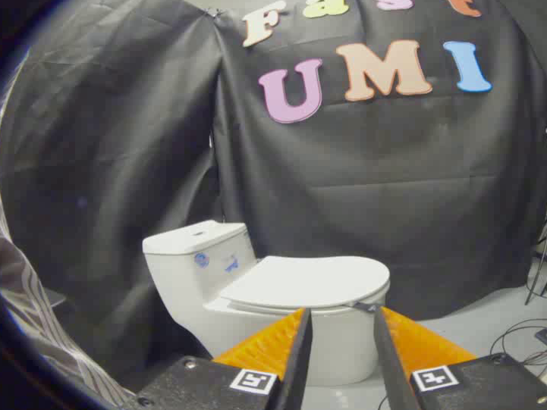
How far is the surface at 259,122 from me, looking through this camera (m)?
Looks like 0.943 m.
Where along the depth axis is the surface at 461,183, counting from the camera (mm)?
The depth is 671 mm.
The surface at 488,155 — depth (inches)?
Estimated at 23.5 in.
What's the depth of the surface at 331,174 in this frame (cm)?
About 85.8 cm.
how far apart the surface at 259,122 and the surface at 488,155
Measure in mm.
~903 mm
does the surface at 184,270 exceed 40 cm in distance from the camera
yes
